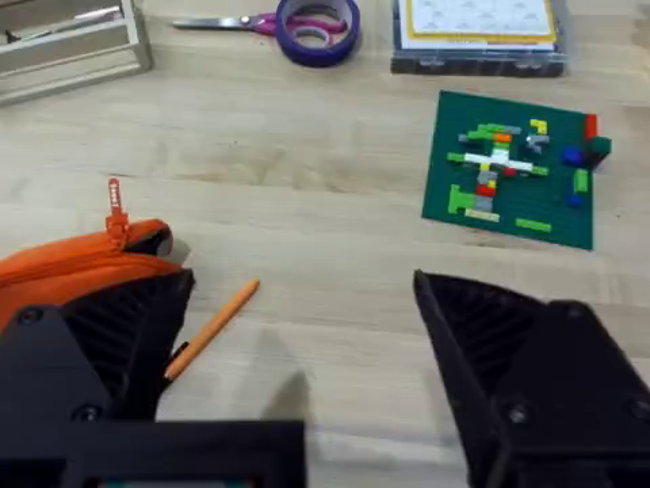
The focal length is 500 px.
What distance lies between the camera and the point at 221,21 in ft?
1.917

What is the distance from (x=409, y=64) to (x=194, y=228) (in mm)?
295

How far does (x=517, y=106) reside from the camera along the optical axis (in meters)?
0.543

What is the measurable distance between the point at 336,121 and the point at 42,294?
331mm

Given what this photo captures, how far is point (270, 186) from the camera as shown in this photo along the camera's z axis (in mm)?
502

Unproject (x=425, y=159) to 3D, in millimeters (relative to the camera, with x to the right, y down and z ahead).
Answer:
(104, -88, 518)

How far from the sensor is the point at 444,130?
52.9 cm

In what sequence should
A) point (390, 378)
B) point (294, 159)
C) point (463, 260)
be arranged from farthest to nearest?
point (294, 159)
point (463, 260)
point (390, 378)

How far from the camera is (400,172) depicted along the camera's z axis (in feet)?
1.675

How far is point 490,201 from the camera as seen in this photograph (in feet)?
1.602

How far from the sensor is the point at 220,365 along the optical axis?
0.429m

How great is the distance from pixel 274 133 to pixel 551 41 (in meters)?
0.311

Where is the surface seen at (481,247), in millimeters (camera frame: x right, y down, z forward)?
(148, 3, 479)

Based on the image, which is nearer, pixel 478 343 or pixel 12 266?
pixel 478 343

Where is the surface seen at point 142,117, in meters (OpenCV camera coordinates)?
(-0.201, -0.140, 0.535)

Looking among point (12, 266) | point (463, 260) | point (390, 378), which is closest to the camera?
point (12, 266)

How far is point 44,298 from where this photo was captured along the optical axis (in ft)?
1.224

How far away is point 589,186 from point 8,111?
24.53 inches

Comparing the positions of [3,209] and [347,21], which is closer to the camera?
[3,209]

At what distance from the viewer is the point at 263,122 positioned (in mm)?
534

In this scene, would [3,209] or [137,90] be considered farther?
[137,90]

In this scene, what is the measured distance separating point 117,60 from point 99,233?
26.6 cm

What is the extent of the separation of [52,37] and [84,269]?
0.311 meters
